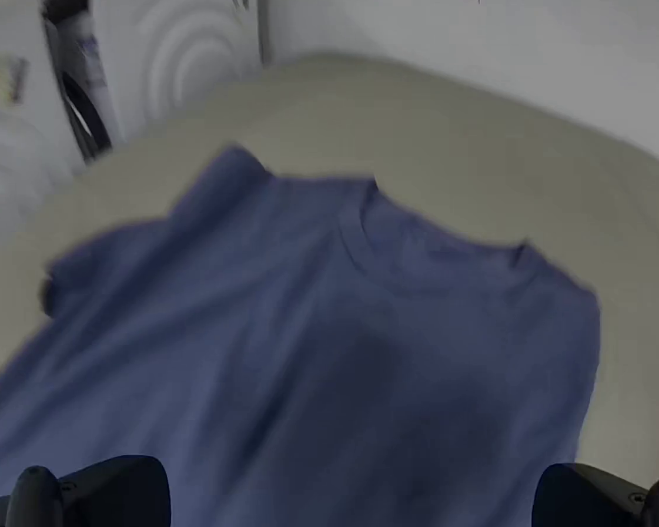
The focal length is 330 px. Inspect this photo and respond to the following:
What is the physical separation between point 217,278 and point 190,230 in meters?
0.06

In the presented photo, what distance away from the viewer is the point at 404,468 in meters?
0.14

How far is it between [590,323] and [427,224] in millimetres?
160

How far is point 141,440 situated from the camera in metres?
0.15

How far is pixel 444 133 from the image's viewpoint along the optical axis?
426mm

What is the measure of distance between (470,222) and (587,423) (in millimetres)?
193

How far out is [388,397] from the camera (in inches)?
6.75

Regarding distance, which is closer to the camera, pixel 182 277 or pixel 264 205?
pixel 182 277

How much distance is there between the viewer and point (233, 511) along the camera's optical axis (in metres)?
0.13

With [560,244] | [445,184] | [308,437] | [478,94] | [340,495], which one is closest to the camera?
[340,495]

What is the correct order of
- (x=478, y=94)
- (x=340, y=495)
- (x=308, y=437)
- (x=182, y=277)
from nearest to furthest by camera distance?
(x=340, y=495) → (x=308, y=437) → (x=182, y=277) → (x=478, y=94)

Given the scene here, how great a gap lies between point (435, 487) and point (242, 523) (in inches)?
3.88

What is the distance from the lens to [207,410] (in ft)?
0.55

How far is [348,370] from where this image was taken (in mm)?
184

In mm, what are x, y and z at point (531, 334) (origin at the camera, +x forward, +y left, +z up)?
(198, -139, -46)

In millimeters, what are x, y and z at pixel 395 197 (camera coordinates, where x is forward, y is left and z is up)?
(305, -60, 63)

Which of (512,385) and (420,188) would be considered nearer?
(512,385)

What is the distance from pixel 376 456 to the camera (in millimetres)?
148

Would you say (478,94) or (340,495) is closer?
(340,495)

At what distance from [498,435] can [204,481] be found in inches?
6.36

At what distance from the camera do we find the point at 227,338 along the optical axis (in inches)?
7.86

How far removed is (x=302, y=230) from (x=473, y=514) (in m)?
0.23

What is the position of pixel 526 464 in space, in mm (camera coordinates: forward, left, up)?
(138, -108, -108)
